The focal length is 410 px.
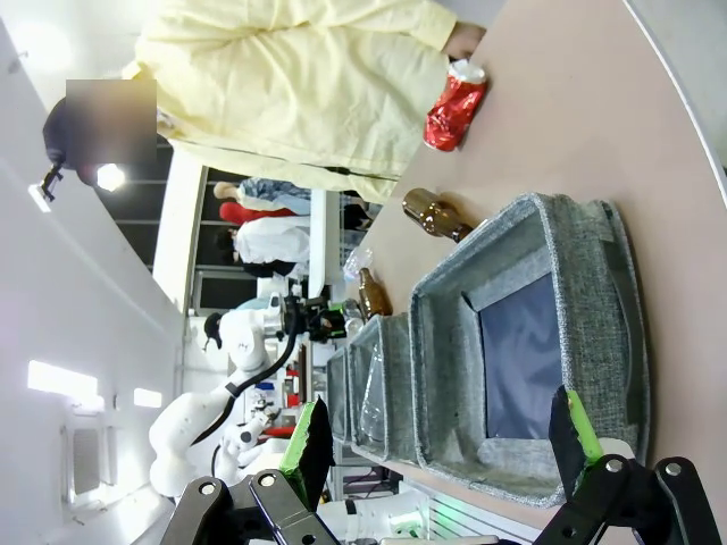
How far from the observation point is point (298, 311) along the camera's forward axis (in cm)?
108.2

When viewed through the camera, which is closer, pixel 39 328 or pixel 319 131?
pixel 319 131

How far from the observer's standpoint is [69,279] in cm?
268.8

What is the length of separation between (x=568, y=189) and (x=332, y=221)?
1.94 m

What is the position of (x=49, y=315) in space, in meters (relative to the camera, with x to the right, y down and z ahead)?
(-2.207, 0.214, 2.394)

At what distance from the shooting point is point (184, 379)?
217.83 inches

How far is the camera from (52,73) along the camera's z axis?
2.32 metres

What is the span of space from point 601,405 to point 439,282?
0.27 m

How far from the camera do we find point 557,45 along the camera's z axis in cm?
33.0

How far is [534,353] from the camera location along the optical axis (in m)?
0.38

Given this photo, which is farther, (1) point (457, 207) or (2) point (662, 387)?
(1) point (457, 207)

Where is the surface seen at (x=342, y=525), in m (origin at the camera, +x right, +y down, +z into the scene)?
(-0.038, 0.602, 0.922)

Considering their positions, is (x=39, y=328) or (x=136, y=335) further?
(x=136, y=335)

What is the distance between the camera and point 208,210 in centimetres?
515.5

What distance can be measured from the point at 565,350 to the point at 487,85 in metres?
0.38

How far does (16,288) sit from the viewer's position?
2.01 metres

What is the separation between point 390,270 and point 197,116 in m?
0.50

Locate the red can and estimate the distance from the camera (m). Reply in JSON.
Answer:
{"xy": [454, 105], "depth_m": 0.485}
